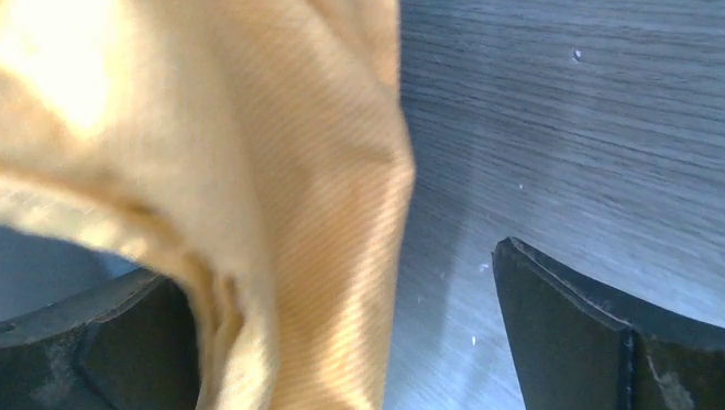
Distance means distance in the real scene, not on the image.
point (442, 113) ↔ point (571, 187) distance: 0.063 metres
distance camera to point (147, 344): 0.099 metres
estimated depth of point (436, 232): 0.221 metres
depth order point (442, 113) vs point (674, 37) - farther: point (442, 113)
